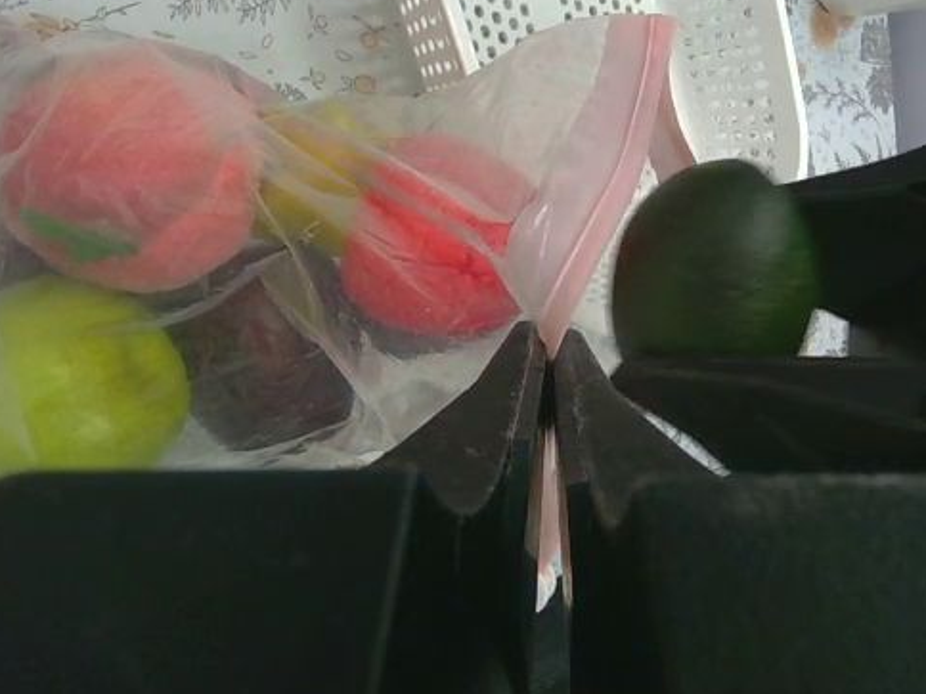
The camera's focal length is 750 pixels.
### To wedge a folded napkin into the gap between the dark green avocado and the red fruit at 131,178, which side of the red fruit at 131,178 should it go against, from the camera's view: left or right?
Right.

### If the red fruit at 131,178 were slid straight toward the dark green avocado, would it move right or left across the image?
Right.

